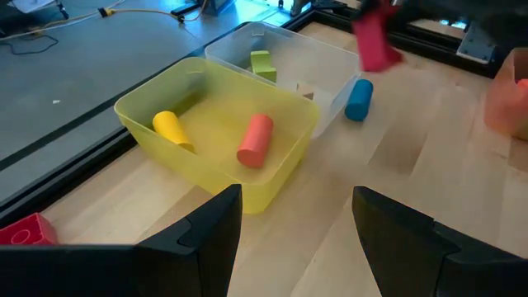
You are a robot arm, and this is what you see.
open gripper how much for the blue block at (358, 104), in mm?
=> I'd say 28 mm.
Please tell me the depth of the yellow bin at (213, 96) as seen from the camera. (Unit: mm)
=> Depth: 360 mm.
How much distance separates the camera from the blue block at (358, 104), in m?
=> Approximately 0.349 m.
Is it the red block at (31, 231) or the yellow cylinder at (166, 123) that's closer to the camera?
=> The red block.
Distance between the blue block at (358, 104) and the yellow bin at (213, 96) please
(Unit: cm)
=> Roughly 19.3 cm.
